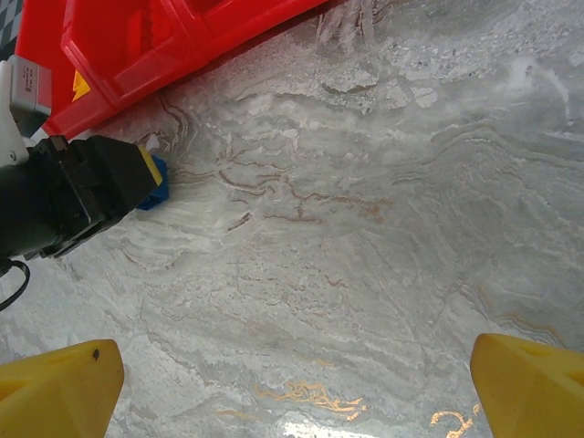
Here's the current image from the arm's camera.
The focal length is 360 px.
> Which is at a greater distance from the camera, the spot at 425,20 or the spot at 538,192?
The spot at 425,20.
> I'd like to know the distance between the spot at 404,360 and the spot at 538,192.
Approx. 10.4 centimetres.
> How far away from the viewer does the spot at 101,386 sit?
Approx. 8.5 centimetres.
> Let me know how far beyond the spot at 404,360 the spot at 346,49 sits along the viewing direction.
Approx. 5.5 centimetres.
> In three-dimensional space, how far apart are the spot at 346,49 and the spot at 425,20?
Approx. 5.2 centimetres.
